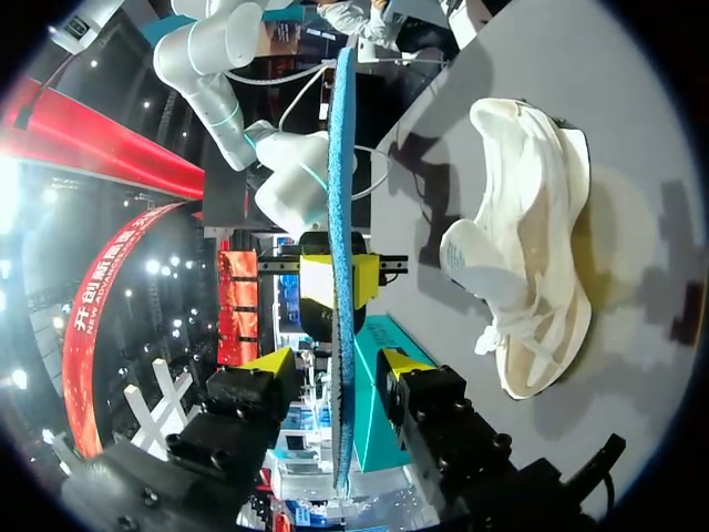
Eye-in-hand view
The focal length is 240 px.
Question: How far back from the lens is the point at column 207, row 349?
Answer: 579.7 centimeters

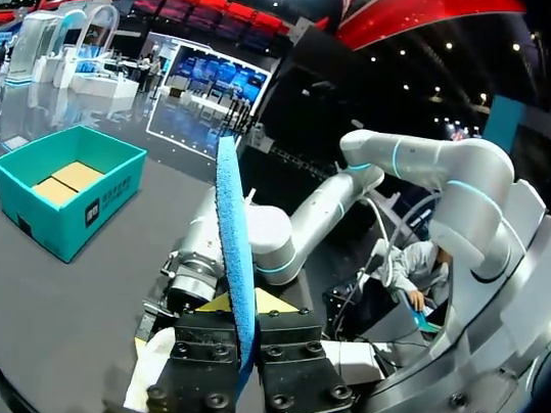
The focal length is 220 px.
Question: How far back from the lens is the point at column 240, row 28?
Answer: 451.4 centimeters

